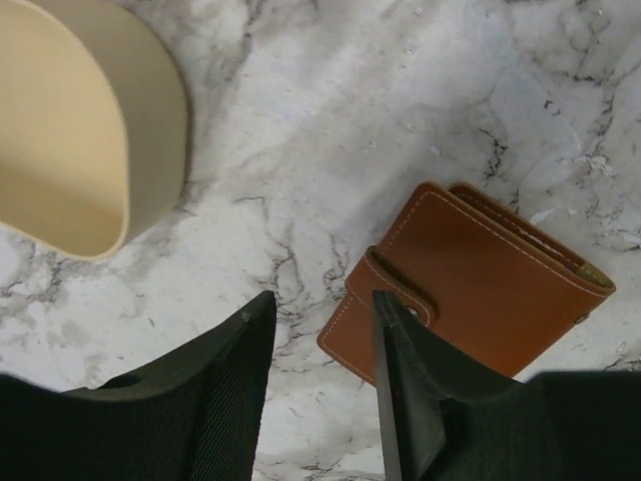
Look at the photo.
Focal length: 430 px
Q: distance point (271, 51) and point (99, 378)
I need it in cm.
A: 28.0 cm.
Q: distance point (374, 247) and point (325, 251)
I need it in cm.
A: 3.1 cm.
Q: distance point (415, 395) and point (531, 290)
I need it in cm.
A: 10.3 cm.
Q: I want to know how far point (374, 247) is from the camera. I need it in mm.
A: 175 mm.
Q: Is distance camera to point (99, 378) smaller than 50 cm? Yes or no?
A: Yes.
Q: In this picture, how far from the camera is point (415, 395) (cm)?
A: 7.0 cm.
